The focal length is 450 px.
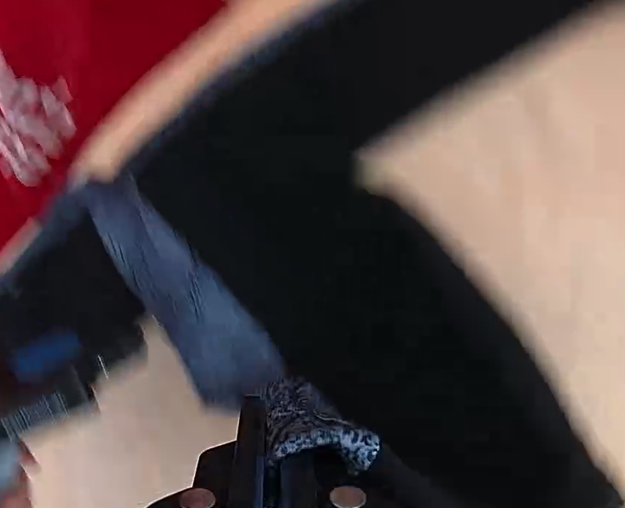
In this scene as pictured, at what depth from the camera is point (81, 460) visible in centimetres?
35.4

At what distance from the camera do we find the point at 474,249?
21.2cm

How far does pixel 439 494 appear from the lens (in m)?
0.194

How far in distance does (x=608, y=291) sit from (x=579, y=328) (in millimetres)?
22

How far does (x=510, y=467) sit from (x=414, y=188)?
0.148m

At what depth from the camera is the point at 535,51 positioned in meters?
0.209

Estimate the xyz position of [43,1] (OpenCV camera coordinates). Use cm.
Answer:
(-20.5, -20.9, 27.3)

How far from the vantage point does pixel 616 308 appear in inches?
6.73

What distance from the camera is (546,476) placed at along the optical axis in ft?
0.561

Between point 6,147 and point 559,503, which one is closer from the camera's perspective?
point 559,503

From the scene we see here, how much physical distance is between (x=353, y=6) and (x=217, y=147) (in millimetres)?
138

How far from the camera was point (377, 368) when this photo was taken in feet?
0.738

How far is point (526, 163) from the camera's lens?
206 mm

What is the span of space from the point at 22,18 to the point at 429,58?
0.314 metres

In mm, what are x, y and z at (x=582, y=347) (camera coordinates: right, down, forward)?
(124, 39, 176)

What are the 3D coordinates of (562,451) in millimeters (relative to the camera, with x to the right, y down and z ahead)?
(117, 86, 170)

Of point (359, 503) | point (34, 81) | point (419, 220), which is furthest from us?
point (34, 81)

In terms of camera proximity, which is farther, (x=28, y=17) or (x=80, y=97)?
(x=80, y=97)

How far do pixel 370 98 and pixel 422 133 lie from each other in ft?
0.132

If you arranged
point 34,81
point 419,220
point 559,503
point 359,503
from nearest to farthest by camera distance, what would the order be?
point 359,503
point 559,503
point 419,220
point 34,81

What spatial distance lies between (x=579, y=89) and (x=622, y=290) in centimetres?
10.2

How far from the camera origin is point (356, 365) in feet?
0.755

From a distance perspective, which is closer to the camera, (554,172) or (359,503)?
(359,503)
